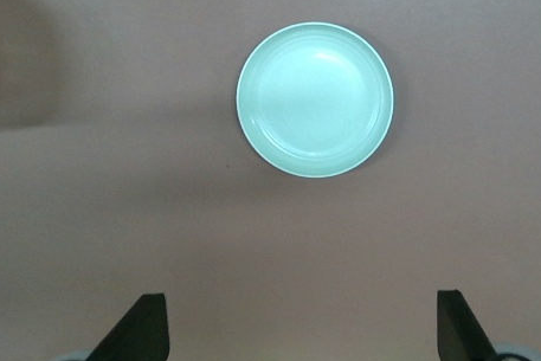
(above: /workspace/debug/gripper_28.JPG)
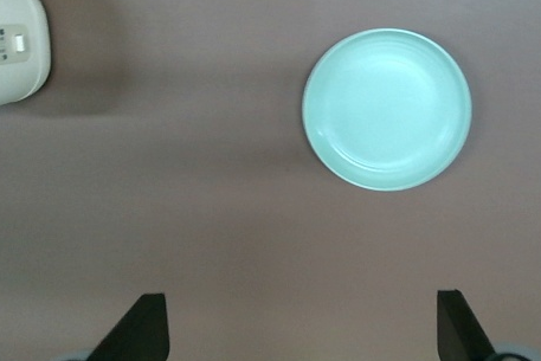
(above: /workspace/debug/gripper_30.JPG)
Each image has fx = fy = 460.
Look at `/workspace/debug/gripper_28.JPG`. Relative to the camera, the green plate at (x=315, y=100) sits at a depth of 588 mm.
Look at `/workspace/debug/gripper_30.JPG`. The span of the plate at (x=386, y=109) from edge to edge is 202 mm.
